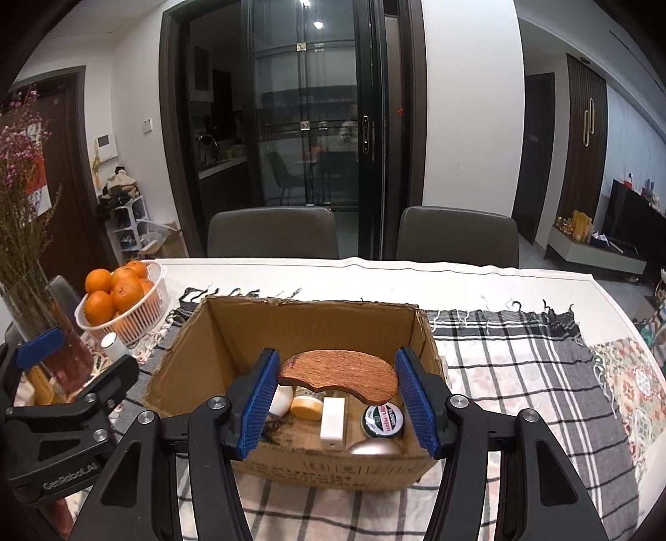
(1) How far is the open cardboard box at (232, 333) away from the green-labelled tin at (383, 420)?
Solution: 20.3 centimeters
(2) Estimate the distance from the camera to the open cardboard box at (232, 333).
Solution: 28.5 centimeters
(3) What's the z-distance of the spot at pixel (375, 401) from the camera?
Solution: 10.2 centimeters
